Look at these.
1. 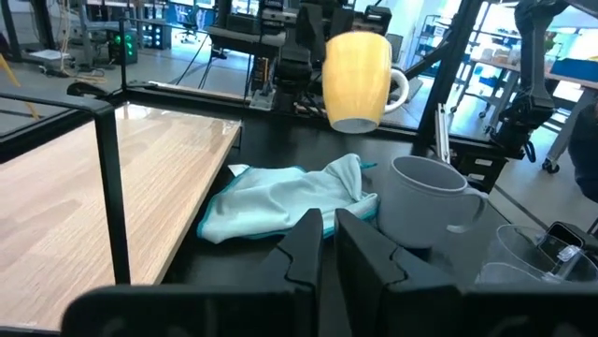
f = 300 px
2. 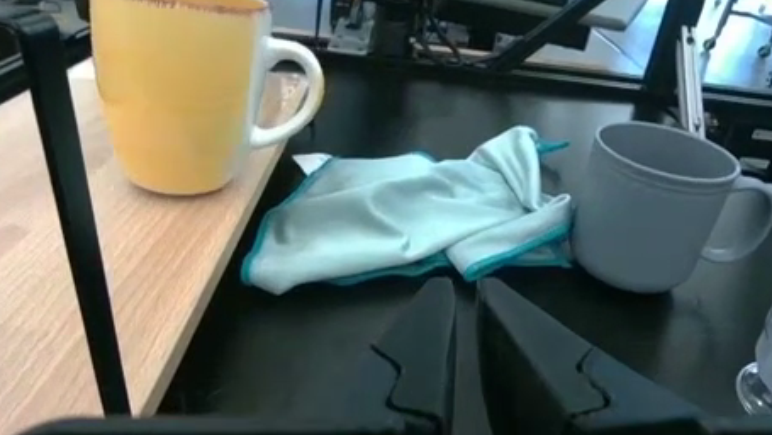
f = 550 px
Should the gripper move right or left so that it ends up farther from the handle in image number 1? left
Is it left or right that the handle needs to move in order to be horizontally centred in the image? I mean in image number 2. left
